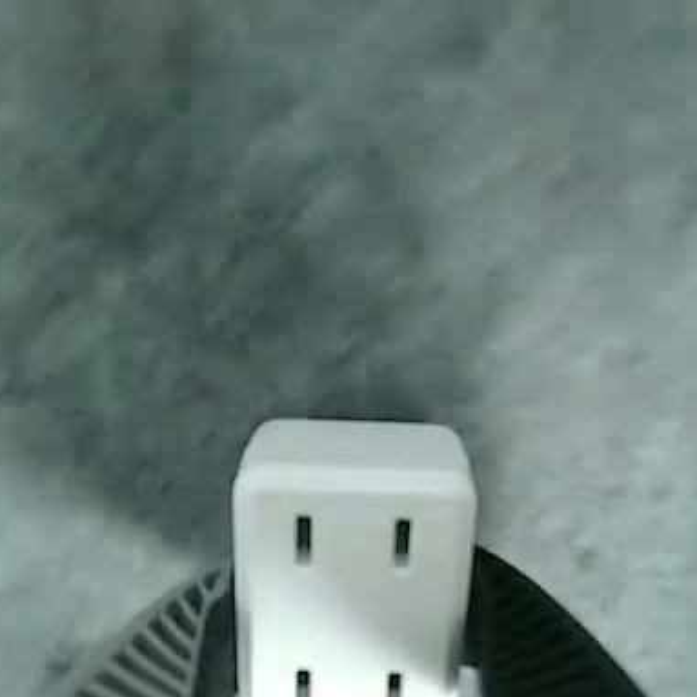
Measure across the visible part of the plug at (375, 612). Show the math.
Physical span ≈ 3.0 cm
Edges: (237, 612), (464, 612)
Apparent span = 464 − 237 = 227 px
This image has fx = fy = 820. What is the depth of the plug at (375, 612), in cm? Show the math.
Depth = focal length × physical span ÷ apparent span = 820 × 3.0 ÷ 227 = 10.8 cm
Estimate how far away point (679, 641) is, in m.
0.145
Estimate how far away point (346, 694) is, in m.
0.113
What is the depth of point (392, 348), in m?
0.123
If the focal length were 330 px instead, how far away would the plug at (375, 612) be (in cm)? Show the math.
Depth = focal length × physical span ÷ apparent span = 330 × 3.0 ÷ 227 = 4.4 cm
